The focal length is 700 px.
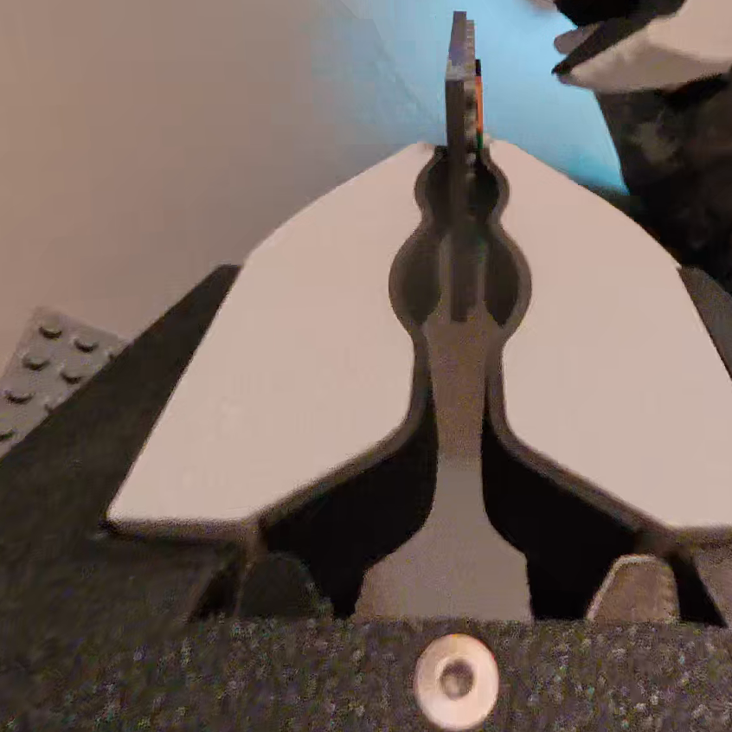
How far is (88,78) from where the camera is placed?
0.206 meters

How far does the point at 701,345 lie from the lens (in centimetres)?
8.0

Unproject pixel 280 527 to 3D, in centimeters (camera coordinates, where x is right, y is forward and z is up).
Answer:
(-0.7, 7.0, -1.3)

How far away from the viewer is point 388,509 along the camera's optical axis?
77 mm

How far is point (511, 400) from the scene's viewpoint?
77 millimetres

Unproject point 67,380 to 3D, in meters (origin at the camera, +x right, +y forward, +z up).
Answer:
(-0.065, 0.173, 0.000)

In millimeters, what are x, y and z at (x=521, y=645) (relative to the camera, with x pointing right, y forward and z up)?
(12, 56, -19)

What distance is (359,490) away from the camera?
2.86 inches

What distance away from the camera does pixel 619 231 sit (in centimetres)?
9.6

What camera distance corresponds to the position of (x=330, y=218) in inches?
4.05

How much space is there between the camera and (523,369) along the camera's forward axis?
8.0 centimetres

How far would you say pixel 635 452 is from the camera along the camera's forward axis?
71 millimetres
